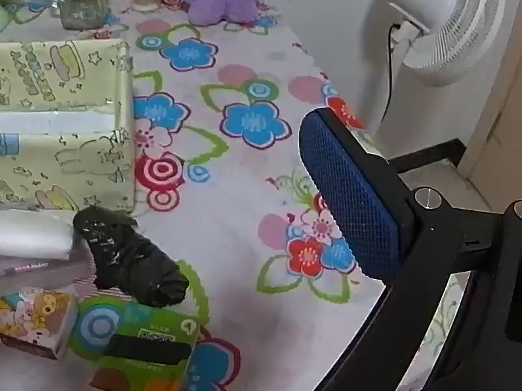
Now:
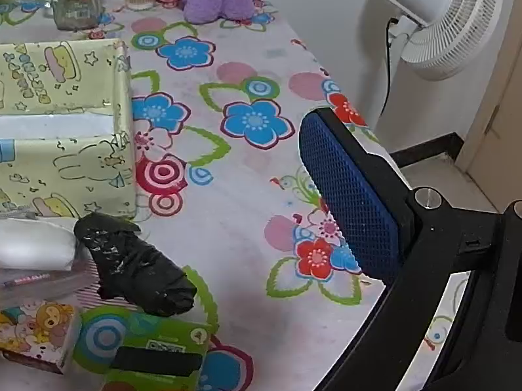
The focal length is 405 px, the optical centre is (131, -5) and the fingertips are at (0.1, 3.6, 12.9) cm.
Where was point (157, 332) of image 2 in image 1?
[149, 321]
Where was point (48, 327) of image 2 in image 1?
[45, 314]
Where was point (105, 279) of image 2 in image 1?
[101, 270]
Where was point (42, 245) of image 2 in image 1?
[42, 236]
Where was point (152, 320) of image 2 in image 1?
[145, 310]
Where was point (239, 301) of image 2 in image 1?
[231, 296]
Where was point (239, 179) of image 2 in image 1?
[235, 178]
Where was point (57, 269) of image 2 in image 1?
[55, 258]
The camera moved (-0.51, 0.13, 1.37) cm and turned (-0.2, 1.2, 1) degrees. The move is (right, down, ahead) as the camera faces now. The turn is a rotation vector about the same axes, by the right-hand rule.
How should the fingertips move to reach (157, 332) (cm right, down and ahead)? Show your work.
Match in image 1: (149, 321)
Lens distortion: too large to triangulate
Depth ≈ 18.5 cm
Right of the camera ≈ 1.6 cm
Down from the camera ≈ 20.8 cm
From the fingertips = (right, down, depth) − fingertips = (1.6, 20.8, 18.5) − (0.1, 3.6, 12.9) = (1.5, 17.2, 5.6) cm
If I closed now, would that point be between the fingertips? no
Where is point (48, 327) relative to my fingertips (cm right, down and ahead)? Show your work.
Match in image 1: (45, 314)
Lens distortion: too large to triangulate
Depth ≈ 18.9 cm
Right of the camera ≈ -5.3 cm
Down from the camera ≈ 21.2 cm
From the fingertips = (right, down, depth) − fingertips = (-5.3, 21.2, 18.9) − (0.1, 3.6, 12.9) = (-5.4, 17.6, 6.0) cm
If I closed now, would that point be between the fingertips? no
